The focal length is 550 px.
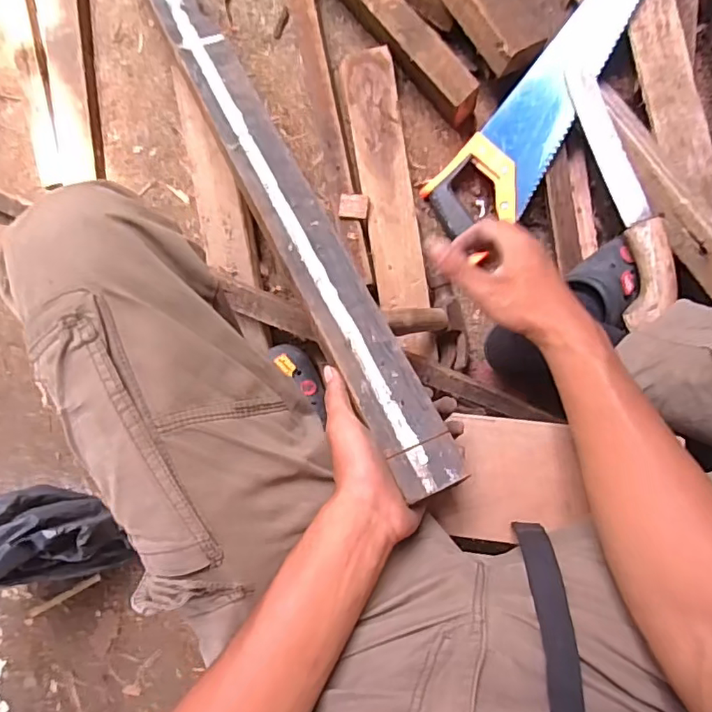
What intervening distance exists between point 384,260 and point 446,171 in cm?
13.6

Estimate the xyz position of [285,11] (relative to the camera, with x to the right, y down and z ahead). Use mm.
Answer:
(-91, -446, 787)

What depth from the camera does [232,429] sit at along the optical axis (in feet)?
1.238

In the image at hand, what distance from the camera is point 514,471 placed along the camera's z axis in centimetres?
47.6

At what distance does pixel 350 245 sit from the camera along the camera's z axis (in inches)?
28.22

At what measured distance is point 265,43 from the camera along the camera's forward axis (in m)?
0.791

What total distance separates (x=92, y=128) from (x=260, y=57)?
24.6cm

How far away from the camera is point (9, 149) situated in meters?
0.835

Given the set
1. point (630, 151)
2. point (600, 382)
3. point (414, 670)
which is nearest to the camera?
point (414, 670)

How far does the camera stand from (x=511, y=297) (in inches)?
17.89

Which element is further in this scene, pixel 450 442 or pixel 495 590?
pixel 450 442

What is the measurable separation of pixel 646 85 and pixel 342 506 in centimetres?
63.4

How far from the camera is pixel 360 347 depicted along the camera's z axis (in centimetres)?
45.0

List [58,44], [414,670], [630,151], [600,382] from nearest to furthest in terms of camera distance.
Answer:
1. [414,670]
2. [600,382]
3. [630,151]
4. [58,44]

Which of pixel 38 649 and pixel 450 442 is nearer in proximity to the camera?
pixel 450 442

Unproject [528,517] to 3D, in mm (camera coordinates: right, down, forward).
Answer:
(153, 146, 468)

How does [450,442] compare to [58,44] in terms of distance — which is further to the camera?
[58,44]

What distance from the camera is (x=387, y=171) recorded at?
0.724m

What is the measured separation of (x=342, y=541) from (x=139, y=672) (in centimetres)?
66.1

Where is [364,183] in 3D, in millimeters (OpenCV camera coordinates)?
(12, -210, 723)

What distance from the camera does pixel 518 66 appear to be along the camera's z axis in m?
0.703

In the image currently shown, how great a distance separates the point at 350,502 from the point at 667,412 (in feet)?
1.019

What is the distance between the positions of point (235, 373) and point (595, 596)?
0.303 m
